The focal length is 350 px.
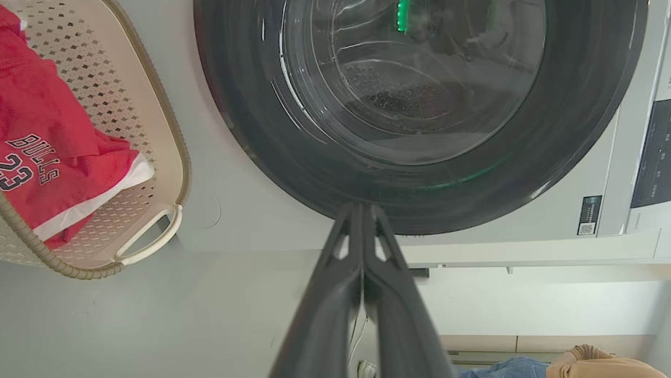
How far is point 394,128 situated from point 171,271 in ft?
1.44

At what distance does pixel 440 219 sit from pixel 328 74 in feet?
0.76

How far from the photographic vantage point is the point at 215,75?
0.42 meters

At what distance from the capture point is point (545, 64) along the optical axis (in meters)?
0.36

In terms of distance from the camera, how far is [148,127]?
0.46 meters

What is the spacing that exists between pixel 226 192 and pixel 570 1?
1.605 feet

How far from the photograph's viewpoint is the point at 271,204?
1.752 feet

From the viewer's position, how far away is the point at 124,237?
0.39 meters

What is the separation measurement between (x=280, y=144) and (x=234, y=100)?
73 mm

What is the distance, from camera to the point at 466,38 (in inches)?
15.80

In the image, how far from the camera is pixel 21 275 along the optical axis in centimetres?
39.9

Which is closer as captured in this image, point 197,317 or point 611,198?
point 611,198

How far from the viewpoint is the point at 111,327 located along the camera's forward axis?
50.0cm

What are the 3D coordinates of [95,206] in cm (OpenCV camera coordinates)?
(-24.1, 1.7, 37.6)

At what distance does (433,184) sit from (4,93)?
427 mm

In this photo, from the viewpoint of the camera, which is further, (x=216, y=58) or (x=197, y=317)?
(x=197, y=317)

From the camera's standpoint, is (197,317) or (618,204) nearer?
(618,204)

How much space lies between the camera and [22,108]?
0.32 meters

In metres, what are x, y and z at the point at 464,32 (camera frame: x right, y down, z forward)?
(0.152, -0.185, 0.399)

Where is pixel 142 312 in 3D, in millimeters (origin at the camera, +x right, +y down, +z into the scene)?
(-285, 183, 553)

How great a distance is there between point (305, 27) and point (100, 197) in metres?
0.28
